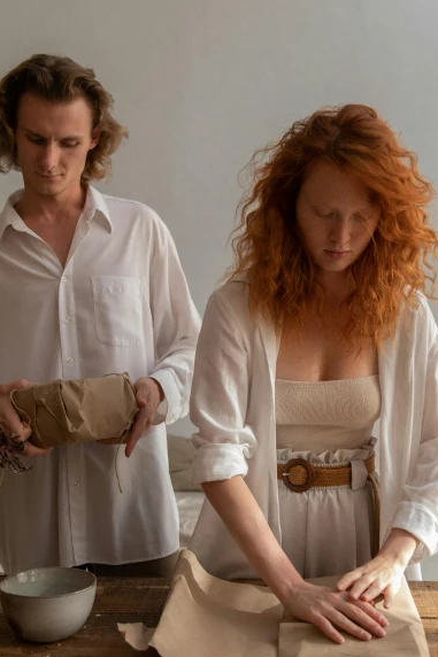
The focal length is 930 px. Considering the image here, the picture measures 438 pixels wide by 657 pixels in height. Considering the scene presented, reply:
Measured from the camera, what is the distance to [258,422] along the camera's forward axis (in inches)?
69.9

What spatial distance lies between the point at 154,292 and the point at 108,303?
0.55 ft

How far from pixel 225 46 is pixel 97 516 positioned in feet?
9.45

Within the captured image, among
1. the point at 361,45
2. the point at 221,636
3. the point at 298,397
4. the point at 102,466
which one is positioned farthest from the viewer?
the point at 361,45

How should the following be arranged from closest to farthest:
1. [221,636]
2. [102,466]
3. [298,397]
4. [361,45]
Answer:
[221,636] < [298,397] < [102,466] < [361,45]

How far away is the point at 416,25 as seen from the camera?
4.44m

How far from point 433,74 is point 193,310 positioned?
2.65 meters

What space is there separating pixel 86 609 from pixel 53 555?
0.83 m

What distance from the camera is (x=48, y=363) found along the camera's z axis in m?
2.24

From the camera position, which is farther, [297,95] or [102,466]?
[297,95]

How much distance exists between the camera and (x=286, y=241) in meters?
1.84

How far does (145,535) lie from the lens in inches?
89.3

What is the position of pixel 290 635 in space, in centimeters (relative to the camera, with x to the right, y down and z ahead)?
(11, 47, 142)

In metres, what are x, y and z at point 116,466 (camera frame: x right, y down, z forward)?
(-0.24, 0.33, 2.19)

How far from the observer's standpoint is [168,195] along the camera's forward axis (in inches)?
179

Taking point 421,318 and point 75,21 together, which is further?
point 75,21

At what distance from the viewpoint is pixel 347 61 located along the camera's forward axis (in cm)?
447

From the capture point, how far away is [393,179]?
1681 mm

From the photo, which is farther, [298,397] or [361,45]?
[361,45]

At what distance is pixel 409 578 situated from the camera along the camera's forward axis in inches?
72.1

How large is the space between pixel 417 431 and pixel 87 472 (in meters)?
0.83

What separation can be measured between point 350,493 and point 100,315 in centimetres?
78

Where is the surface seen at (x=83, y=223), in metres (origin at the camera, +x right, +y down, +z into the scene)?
(-0.33, -0.26, 2.29)
